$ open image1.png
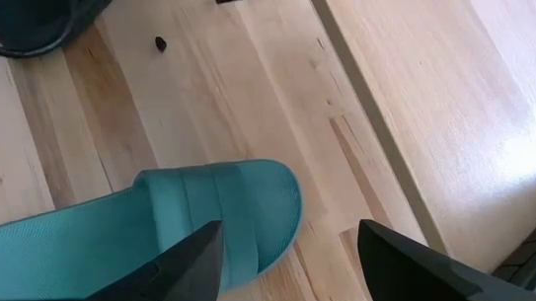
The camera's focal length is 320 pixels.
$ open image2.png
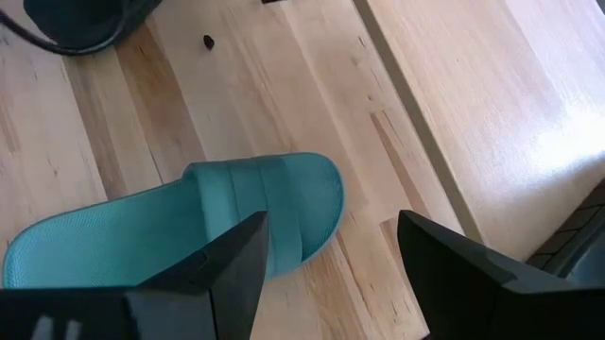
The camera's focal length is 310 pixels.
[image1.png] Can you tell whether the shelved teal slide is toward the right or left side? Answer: Left
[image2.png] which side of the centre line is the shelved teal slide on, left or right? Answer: Left
